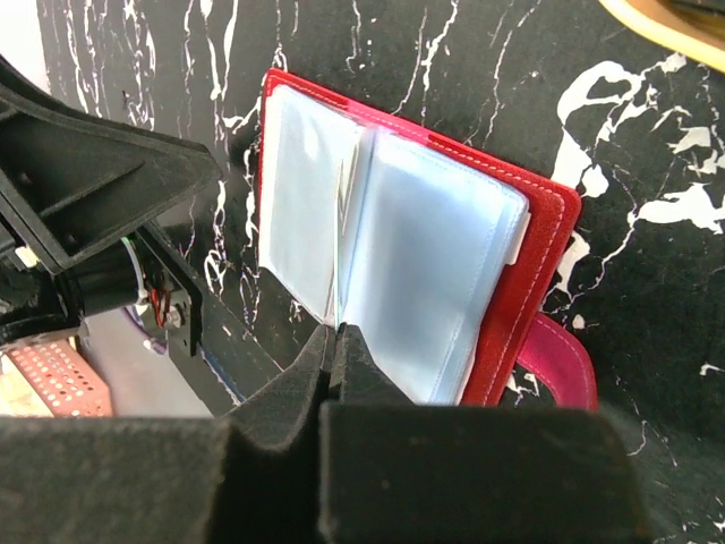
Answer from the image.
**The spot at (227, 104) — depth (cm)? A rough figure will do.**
approximately 27 centimeters

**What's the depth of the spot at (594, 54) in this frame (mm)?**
approximately 130 millimeters

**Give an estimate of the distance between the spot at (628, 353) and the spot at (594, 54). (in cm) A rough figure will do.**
approximately 8 centimeters

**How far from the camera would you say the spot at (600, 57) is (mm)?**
approximately 129 millimeters

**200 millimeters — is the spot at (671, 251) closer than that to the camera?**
yep

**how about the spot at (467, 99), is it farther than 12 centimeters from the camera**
yep

